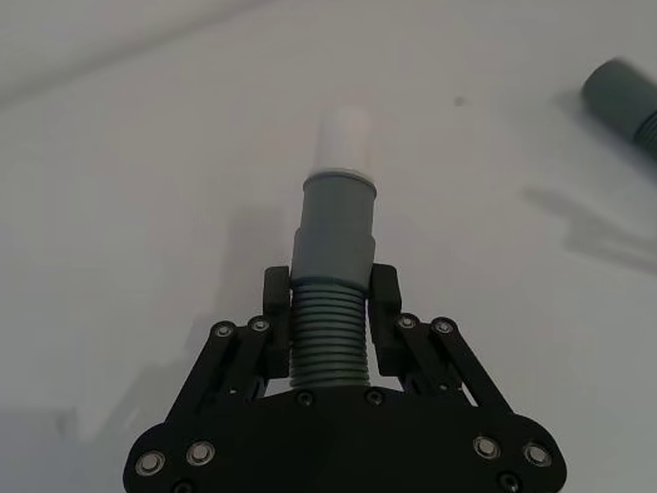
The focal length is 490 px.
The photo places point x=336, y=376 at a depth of fifteen centimetres.
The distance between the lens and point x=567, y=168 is twenty-four centimetres.
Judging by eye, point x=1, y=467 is eighteen centimetres from the camera.
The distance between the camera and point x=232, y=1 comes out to thirty-two centimetres.
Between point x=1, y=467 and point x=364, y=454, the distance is sixteen centimetres.
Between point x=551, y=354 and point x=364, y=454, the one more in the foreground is point x=364, y=454.
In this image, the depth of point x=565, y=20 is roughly thirty centimetres.
